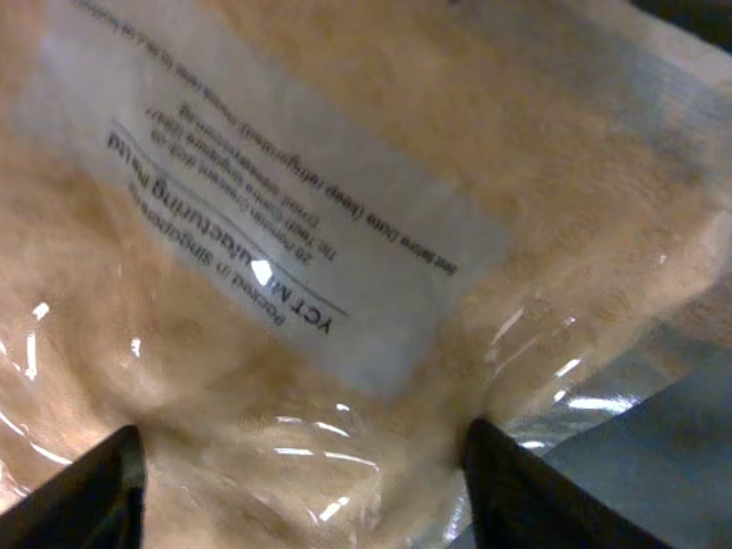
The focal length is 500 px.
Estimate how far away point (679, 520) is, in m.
0.089
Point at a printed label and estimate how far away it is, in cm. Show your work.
Position in the image: (340, 243)
Opposite edges: (180, 257), (308, 90)
Apparent size = √((308 − 180)² + (257 − 90)²) = 210 px
Real size ≈ 3.2 cm
Depth = focal length × real size ÷ apparent size = 500 × 3.2 ÷ 210 = 7.6 cm
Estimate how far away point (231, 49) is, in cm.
6.6
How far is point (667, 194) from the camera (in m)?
0.068
